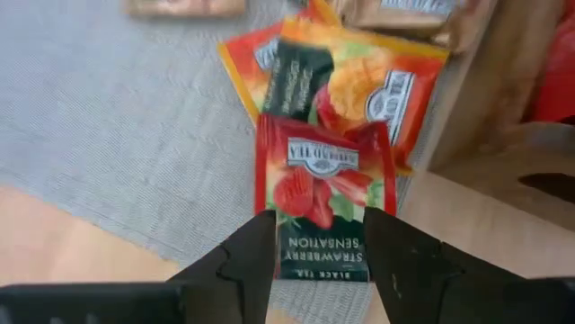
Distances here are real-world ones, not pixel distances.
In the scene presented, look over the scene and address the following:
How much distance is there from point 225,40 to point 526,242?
18.5cm

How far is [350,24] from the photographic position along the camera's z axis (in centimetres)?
15.6

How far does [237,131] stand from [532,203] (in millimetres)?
144

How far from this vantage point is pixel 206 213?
0.497ft

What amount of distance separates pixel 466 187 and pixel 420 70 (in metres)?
0.061

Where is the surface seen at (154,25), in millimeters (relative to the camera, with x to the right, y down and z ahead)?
(-81, -83, 172)

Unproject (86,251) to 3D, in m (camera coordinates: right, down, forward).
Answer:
(-0.109, 0.046, 0.154)

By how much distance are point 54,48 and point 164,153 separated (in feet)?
0.337

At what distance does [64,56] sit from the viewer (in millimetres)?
176

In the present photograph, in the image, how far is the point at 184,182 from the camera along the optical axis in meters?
0.156

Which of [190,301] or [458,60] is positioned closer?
[190,301]

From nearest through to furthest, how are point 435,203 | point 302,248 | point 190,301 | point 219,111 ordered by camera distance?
1. point 190,301
2. point 302,248
3. point 435,203
4. point 219,111

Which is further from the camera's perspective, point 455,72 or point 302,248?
point 455,72

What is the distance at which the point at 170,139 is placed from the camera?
0.527 ft

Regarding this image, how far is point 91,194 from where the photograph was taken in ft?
0.522

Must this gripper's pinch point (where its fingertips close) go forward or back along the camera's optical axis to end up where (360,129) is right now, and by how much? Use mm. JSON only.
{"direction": "forward", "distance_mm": 27}

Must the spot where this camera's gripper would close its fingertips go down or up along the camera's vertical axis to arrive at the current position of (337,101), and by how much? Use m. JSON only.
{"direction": "up", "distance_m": 0.051}

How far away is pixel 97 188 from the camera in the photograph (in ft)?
0.523

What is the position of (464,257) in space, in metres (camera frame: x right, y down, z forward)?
(0.039, 0.021, 0.065)

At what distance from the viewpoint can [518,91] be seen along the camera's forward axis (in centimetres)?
13.9

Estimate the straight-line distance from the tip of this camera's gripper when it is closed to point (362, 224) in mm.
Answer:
22

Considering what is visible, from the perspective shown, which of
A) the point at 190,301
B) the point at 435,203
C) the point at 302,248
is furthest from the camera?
the point at 435,203

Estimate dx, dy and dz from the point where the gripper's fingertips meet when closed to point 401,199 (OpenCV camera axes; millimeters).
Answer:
(44, -2, 32)

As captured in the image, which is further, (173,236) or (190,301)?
(173,236)

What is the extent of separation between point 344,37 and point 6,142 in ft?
0.663

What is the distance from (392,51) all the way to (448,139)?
0.051 metres

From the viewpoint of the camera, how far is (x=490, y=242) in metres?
0.135
